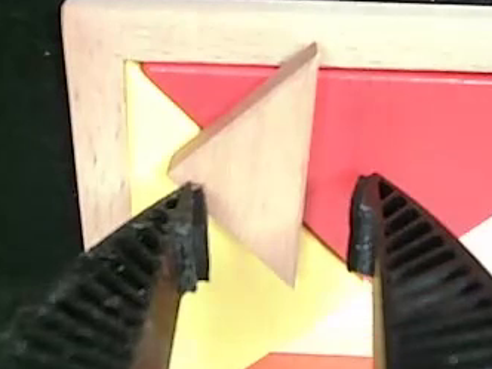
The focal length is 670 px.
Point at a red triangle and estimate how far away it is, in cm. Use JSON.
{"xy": [491, 134], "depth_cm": 12.7}
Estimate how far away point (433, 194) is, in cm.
13.3
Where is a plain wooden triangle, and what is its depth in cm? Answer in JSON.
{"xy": [254, 163], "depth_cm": 12.4}
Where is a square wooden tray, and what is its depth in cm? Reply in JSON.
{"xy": [386, 22], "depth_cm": 11.8}
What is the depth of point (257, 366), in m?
0.158
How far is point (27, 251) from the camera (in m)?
0.147
